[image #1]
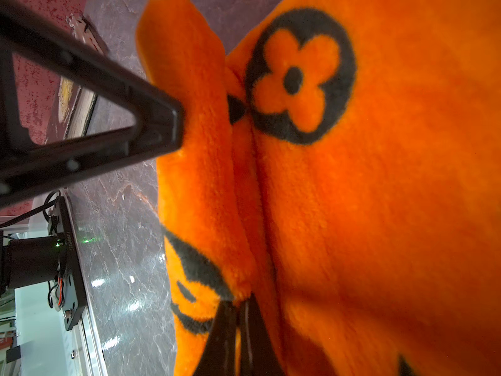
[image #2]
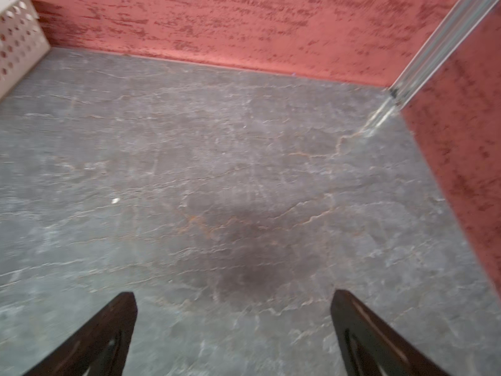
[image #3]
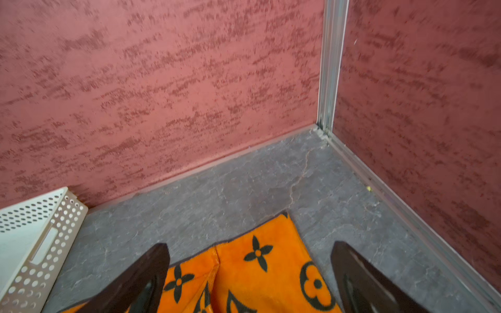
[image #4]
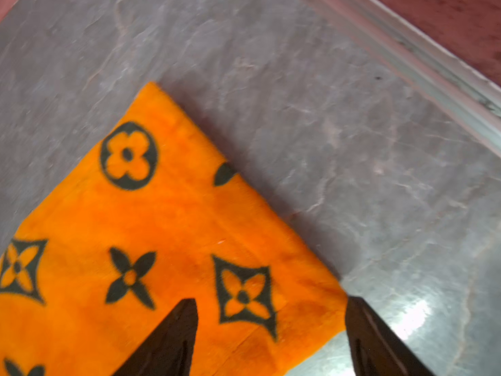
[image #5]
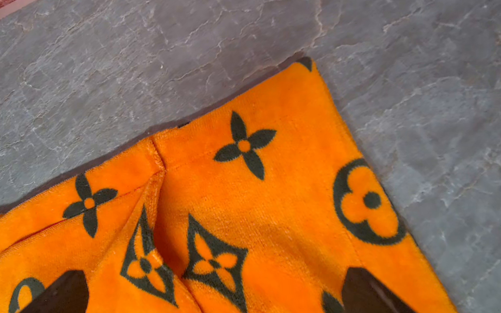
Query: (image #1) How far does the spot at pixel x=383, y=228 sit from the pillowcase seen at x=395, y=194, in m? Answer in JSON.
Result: {"estimate_m": 0.011}
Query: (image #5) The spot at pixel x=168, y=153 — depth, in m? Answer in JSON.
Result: {"estimate_m": 0.243}
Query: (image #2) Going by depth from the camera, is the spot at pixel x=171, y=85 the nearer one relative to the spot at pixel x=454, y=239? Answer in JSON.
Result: {"estimate": false}
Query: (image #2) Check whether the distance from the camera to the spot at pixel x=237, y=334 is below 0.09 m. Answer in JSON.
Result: {"estimate": false}
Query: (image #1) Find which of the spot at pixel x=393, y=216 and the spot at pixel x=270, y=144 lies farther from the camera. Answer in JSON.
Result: {"estimate": "spot at pixel x=270, y=144"}
